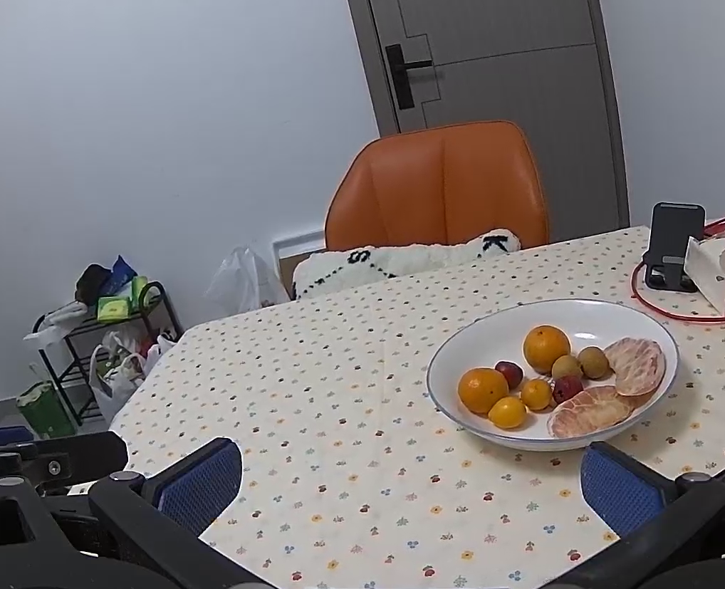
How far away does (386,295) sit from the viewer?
2.384ft

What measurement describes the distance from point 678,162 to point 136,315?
199.6 cm

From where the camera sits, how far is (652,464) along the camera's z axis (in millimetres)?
318

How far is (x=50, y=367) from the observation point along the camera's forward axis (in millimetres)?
2104

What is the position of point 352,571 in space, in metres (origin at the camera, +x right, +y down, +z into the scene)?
(-0.010, 0.180, 0.314)

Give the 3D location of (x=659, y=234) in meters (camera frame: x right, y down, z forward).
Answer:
(0.350, -0.075, 0.558)

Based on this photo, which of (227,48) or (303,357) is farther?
(227,48)

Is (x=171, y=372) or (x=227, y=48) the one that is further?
(x=227, y=48)

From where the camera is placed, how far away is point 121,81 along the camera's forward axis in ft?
6.031

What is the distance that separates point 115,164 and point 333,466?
1.958 meters

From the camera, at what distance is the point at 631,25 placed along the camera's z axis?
1.424 m

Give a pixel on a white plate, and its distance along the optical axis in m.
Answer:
[465, 345], 0.483 m

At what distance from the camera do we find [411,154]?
1.090 meters

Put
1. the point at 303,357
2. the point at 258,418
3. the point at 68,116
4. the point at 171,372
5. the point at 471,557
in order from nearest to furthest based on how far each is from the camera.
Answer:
the point at 471,557 → the point at 258,418 → the point at 303,357 → the point at 171,372 → the point at 68,116

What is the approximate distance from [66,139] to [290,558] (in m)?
2.168

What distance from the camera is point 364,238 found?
1.114 m

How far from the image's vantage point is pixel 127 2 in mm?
1717

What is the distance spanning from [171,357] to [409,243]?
573 millimetres
